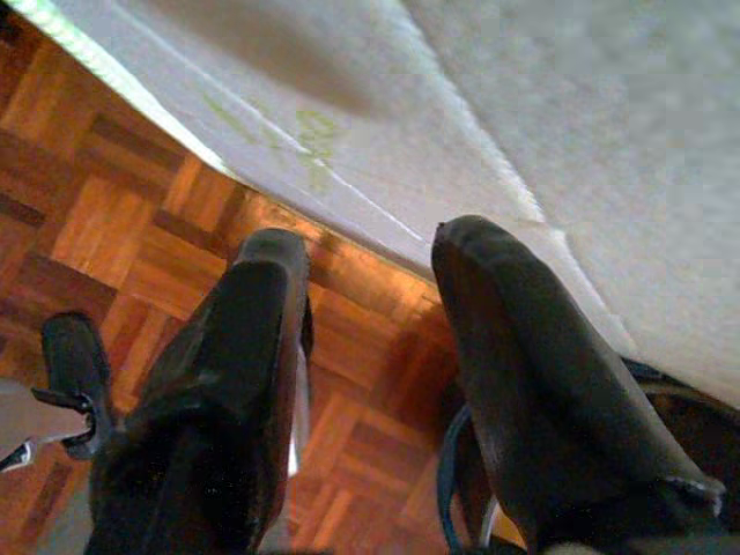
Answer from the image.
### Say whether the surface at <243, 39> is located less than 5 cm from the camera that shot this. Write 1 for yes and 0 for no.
0

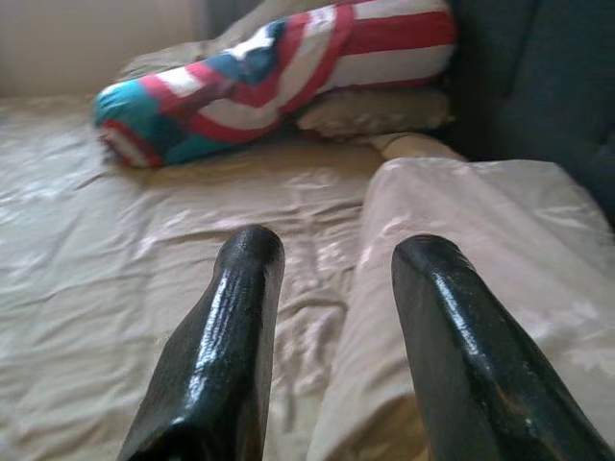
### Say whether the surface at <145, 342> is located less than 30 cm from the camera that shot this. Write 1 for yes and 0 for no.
0

